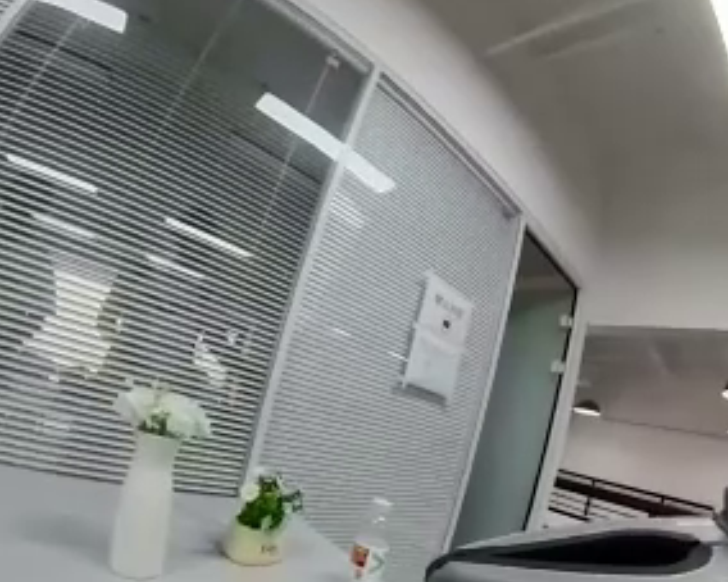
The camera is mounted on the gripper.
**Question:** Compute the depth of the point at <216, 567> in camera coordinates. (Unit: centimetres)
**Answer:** Roughly 57.4 cm.

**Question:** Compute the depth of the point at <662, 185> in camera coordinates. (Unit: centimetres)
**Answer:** Roughly 272.5 cm.

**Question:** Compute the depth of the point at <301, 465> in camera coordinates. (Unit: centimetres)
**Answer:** Roughly 123.5 cm.

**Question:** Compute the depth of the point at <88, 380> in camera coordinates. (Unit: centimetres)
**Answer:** Roughly 89.3 cm.

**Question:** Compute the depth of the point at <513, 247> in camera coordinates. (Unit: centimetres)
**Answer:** Roughly 216.0 cm.

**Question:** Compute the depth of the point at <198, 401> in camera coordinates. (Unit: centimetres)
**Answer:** Roughly 106.7 cm.

